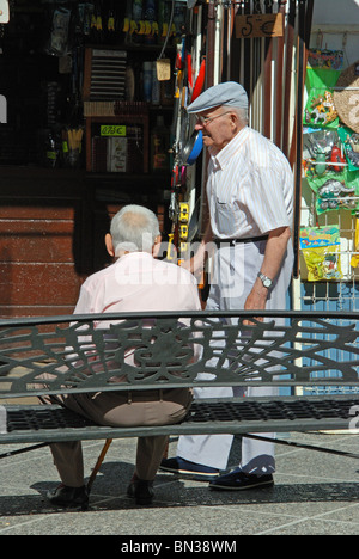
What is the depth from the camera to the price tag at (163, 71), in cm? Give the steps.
Edges: (162, 58), (163, 81)
Actual size across the line of sight ≈ 16.2 cm
Apparent size = sqrt((163 - 162)^2 + (81 - 58)^2) = 23 px
Focal length ≈ 2090 px
Distance from the camera = focal length * actual size / apparent size = 2090 * 16.2 / 23 = 1472.1 cm
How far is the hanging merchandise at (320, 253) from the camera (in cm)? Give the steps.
Edges: (320, 226), (320, 281)
Actual size across the line of sight ≈ 33.4 cm
Apparent size = 281 - 226 = 55 px
Distance from the camera = focal length * actual size / apparent size = 2090 * 33.4 / 55 = 1269.2 cm
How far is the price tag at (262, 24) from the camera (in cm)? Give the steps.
Edges: (235, 27), (284, 24)
Actual size across the line of sight ≈ 28.7 cm
Apparent size = sqrt((284 - 235)^2 + (27 - 24)^2) = 49 px
Distance from the camera = focal length * actual size / apparent size = 2090 * 28.7 / 49 = 1224.1 cm
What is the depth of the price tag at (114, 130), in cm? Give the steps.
Edges: (99, 131), (126, 131)
Actual size across the line of sight ≈ 21.1 cm
Apparent size = 126 - 99 = 27 px
Distance from the camera = focal length * actual size / apparent size = 2090 * 21.1 / 27 = 1633.3 cm
